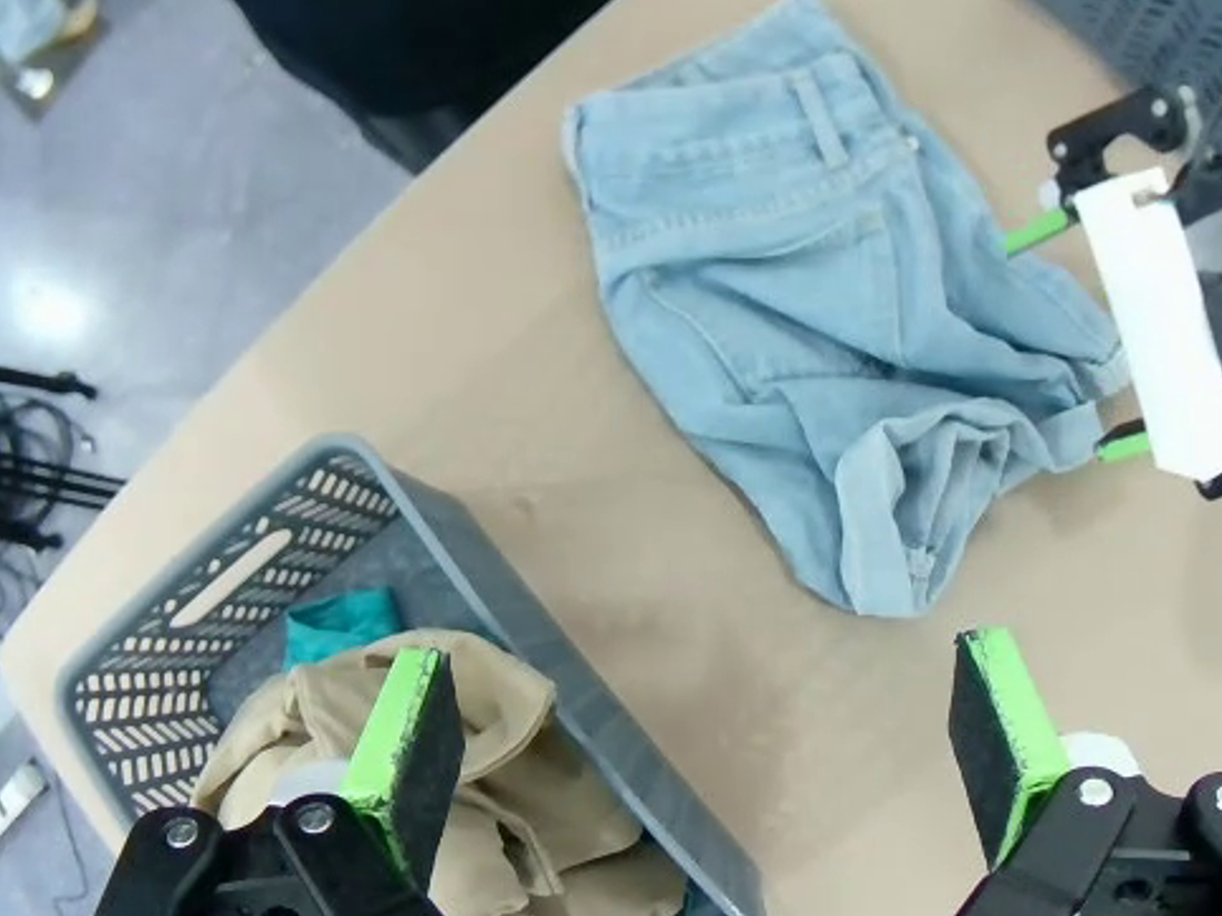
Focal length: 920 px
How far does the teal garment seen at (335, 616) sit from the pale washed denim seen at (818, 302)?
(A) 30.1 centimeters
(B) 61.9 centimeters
(A)
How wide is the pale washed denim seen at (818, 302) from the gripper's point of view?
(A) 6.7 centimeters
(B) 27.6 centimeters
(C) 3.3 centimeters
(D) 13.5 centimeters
(B)
